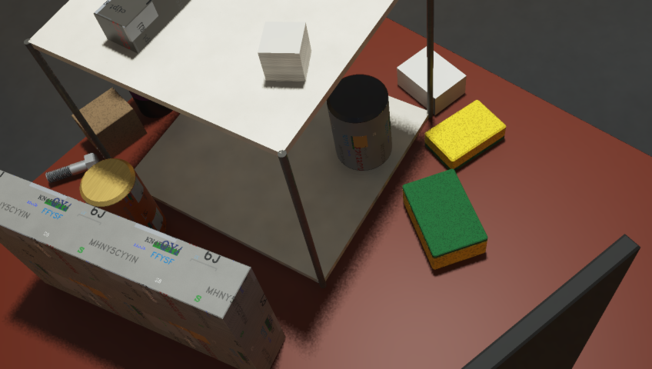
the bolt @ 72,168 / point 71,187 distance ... 27mm
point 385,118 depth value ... 829mm
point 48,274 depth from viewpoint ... 814mm
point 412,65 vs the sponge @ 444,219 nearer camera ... the sponge @ 444,219
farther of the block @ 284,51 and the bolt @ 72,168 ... the bolt
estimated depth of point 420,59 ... 949mm
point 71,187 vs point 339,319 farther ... point 71,187
